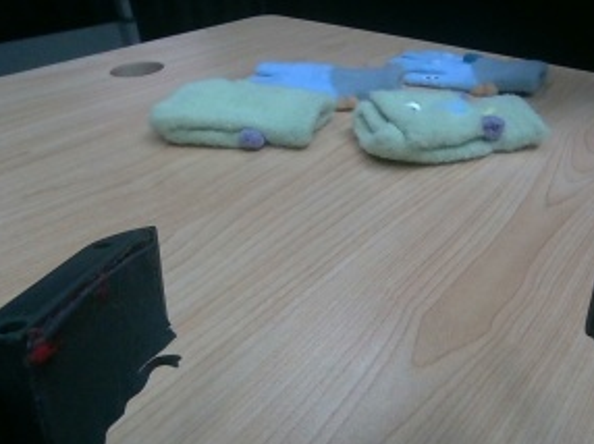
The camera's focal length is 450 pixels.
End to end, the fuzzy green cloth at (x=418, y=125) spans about 12.1 cm.
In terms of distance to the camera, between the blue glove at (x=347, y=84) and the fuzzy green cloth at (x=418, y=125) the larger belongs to the blue glove.
